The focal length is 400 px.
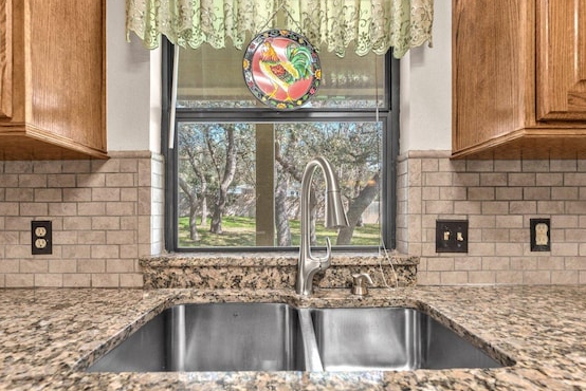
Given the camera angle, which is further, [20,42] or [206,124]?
[206,124]

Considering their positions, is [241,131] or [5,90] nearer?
[5,90]

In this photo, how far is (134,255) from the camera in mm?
1326

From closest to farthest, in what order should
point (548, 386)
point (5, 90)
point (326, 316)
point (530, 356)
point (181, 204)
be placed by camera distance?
1. point (548, 386)
2. point (530, 356)
3. point (5, 90)
4. point (326, 316)
5. point (181, 204)

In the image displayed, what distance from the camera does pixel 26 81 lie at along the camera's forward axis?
94cm

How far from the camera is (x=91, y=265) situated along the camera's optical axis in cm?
132

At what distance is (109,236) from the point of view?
52.3 inches

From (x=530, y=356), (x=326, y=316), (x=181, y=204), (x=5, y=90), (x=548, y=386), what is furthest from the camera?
(x=181, y=204)

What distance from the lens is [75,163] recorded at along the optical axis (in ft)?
4.39

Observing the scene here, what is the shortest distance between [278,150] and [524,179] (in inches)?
33.9

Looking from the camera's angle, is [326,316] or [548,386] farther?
[326,316]

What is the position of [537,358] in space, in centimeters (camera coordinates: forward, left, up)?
(69, -42, -28)

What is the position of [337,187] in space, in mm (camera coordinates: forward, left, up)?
(1105, -124, 22)

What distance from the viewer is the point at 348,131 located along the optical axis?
1.53m

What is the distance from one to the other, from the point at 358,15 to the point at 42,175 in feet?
3.84

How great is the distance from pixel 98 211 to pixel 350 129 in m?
0.94

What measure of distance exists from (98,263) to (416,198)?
42.6 inches

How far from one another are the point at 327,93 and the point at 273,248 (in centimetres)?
63

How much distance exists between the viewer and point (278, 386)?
589 mm

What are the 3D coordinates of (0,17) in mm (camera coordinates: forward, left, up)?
(926, 669, 407)

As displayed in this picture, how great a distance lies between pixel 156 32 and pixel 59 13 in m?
0.28

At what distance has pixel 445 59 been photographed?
137 centimetres

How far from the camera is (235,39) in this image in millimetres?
1339
